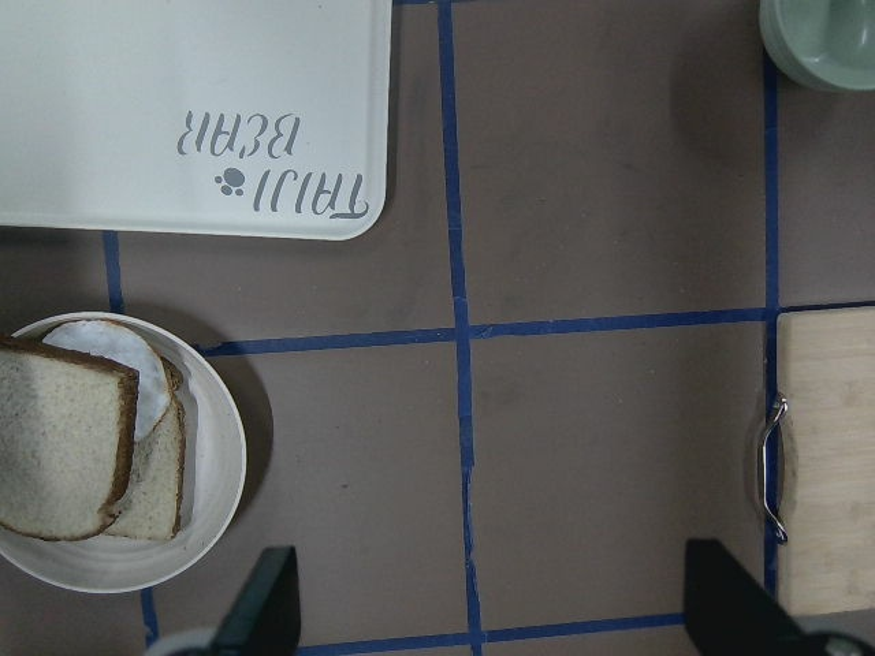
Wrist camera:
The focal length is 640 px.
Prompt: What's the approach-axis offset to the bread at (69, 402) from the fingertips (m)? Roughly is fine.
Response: Roughly 0.25 meters.

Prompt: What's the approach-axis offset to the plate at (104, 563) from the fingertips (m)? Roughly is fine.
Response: Roughly 0.28 meters.

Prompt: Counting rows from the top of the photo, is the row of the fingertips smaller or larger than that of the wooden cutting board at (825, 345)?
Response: Larger.

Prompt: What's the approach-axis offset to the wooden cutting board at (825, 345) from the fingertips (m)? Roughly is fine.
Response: Roughly 0.31 meters.

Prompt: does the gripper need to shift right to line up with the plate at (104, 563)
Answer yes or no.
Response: No.

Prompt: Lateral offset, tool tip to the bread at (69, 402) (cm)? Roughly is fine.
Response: 26 centimeters left.

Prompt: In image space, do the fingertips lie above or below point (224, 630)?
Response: Above.

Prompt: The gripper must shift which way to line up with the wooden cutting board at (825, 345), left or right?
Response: Right.

